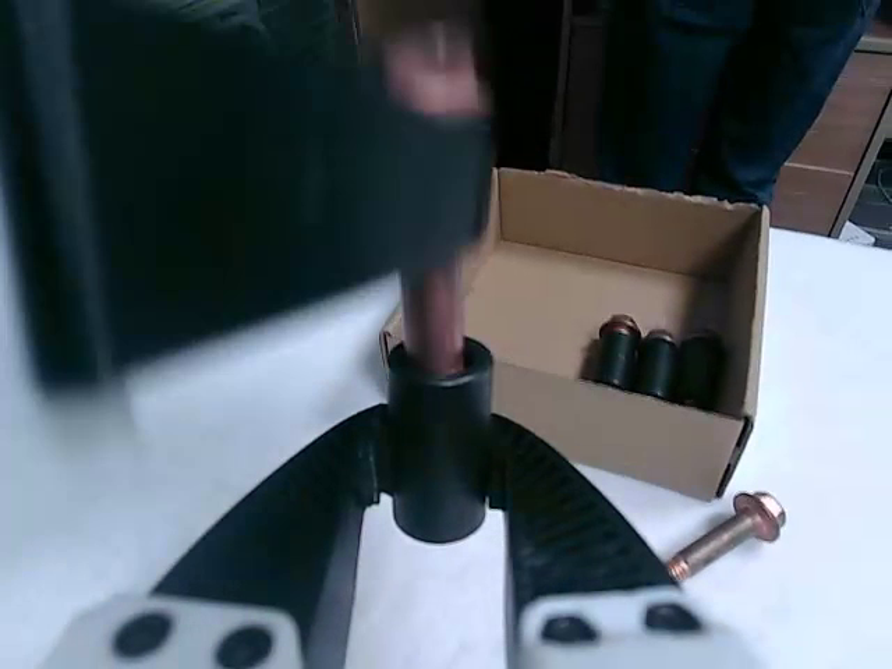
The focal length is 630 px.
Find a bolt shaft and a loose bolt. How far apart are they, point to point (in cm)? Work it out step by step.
Bolt shaft: at (434, 315), depth ≈ 11.0 cm
Loose bolt: at (726, 535), depth ≈ 24.2 cm
Gap in the image plane ≈ 13.4 cm
Depth gap = 24.2 − 11.0 = 13.2 cm
Total distance = √(gap in the image plane² + depth gap²) = √(13.4² + 13.2²) = 18.8 cm
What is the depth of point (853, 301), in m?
0.35
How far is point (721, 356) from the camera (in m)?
0.30
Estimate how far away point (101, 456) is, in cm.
29.3
